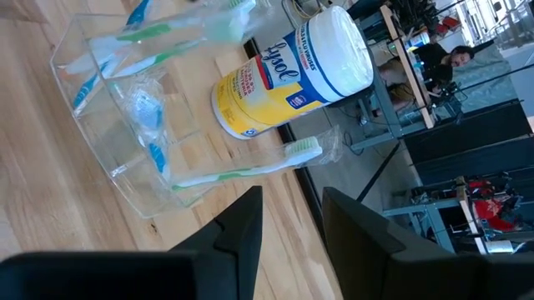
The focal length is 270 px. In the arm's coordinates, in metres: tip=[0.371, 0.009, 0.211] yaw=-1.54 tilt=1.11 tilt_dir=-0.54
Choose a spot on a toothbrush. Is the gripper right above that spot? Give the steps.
Toothbrush: at (297, 157)
Where the gripper would land: (95, 251)
Error right in the picture ≈ 0.059 m
Error up in the picture ≈ 0.054 m
Picture right, in the arm's axes = (cos(yaw), sin(yaw)) = (cos(-1.54), sin(-1.54)) = (0.031, -1.000)
Picture up, in the arm's axes = (-sin(yaw), cos(yaw)) = (1.000, 0.031)
Move = error right × picture right + error up × picture up = 0.059 × (0.031, -1.000) + 0.054 × (1.000, 0.031) = (0.056, -0.057) m
New position = tip + move = (0.371, 0.009) + (0.056, -0.057) = (0.427, -0.048) m
Length of the move = √(0.056² + (-0.057)²) = 0.080 m
Lined up (within 0.02 m)? 0.080 ≥ 0.02, so no
